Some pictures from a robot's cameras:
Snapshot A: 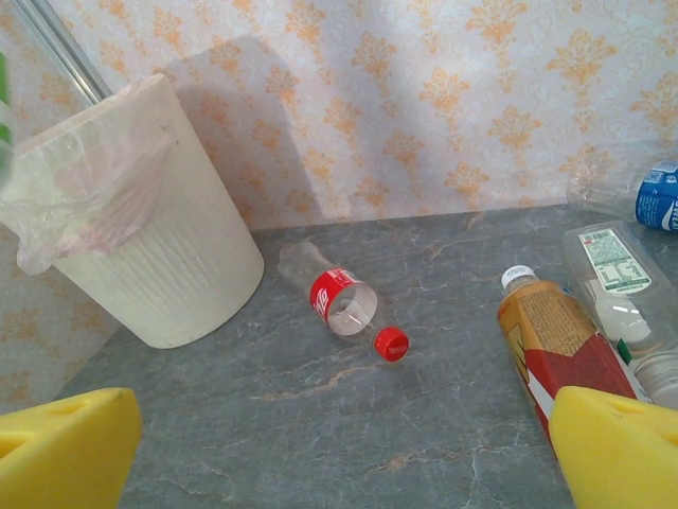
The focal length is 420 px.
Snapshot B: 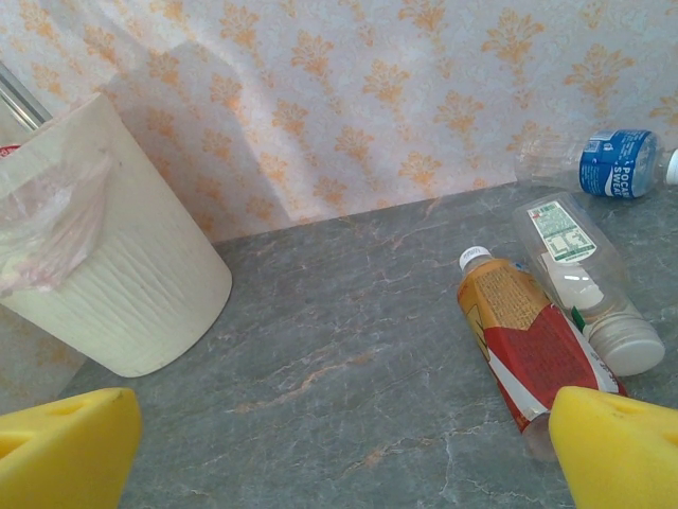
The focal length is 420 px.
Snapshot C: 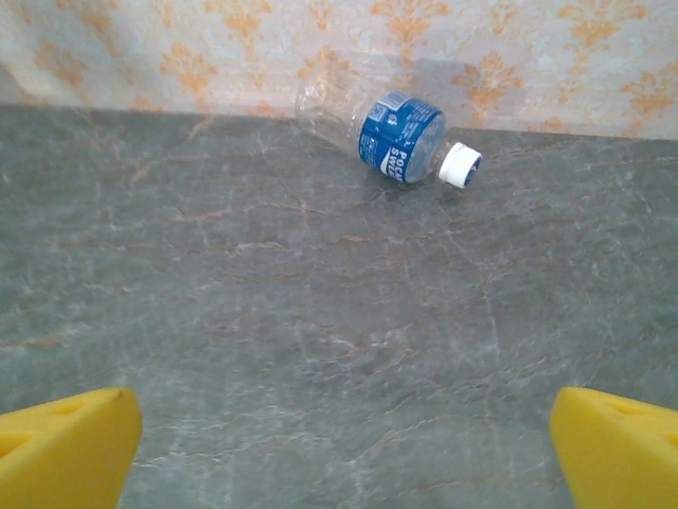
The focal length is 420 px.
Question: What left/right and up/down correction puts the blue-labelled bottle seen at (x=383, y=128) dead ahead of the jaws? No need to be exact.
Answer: 0.03 metres right, 0.02 metres up

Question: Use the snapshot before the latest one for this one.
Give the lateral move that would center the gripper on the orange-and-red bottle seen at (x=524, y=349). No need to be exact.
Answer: 0.12 metres right

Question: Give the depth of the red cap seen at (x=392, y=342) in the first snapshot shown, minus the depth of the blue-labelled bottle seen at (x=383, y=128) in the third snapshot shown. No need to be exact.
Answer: 0.06 metres

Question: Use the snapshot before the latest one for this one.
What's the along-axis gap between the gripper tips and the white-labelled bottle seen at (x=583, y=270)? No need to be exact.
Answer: 0.20 metres

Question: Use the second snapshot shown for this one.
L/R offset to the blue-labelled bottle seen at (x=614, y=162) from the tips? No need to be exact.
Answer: 0.25 metres right

